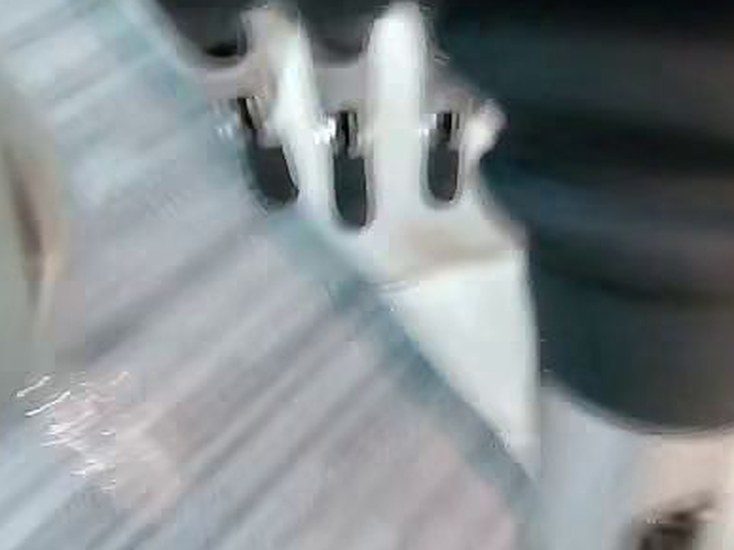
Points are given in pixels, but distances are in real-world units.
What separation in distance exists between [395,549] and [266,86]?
58.4 cm

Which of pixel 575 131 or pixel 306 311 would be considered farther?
pixel 306 311

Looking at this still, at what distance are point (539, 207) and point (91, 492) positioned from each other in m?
0.584

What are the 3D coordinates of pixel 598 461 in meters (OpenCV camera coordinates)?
(0.032, 0.026, 0.074)

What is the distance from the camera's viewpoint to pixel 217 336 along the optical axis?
60.5cm

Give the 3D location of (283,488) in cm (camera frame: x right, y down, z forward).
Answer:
(-8.7, 22.0, 58.8)

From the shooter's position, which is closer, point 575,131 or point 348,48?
point 575,131

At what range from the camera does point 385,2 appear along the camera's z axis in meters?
0.074

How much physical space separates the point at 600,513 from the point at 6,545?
584 millimetres

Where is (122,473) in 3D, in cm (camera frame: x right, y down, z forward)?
(-22.7, 18.5, 54.9)

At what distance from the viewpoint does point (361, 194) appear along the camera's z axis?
0.192m

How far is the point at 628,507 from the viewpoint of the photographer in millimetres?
76

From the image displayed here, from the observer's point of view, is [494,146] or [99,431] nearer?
[494,146]

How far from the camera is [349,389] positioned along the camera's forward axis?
63.3 centimetres

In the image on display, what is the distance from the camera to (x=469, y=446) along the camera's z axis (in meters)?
0.659

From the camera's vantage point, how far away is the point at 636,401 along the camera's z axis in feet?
0.222

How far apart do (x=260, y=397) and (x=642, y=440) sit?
0.563 m

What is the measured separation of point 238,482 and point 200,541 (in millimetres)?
62

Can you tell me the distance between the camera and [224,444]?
1.908ft

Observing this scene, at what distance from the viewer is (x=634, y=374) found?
0.066 metres

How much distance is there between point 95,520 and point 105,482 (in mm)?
34

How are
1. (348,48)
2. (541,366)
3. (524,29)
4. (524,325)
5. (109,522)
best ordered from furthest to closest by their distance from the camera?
1. (109,522)
2. (524,325)
3. (348,48)
4. (541,366)
5. (524,29)

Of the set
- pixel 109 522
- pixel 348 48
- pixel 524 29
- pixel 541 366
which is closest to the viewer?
pixel 524 29
